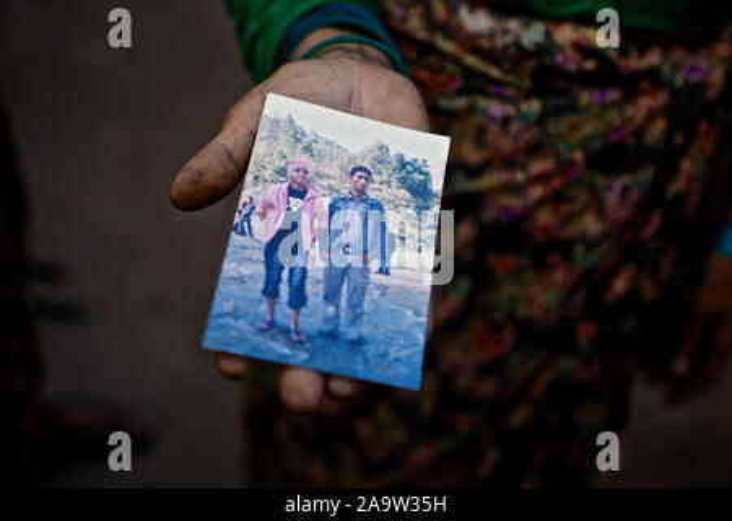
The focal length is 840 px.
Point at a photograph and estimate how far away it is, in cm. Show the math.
Location: (334, 245)
Opposite edges: (318, 368), (350, 114)
Size in the image = sqrt((350 - 318)**2 + (368 - 114)**2) = 256 px
Actual size ~ 12.5 cm
Depth = focal length * actual size / size in the image = 840 * 12.5 / 256 = 41.0 cm
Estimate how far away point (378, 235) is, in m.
0.415
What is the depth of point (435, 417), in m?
0.488
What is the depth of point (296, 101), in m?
0.417
